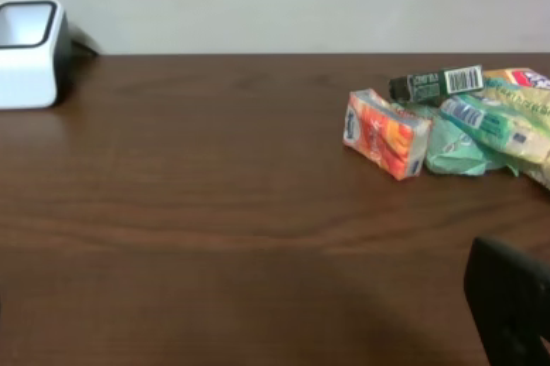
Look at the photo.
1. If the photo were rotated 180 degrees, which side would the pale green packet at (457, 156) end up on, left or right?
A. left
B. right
A.
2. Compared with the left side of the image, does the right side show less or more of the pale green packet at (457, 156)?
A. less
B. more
B.
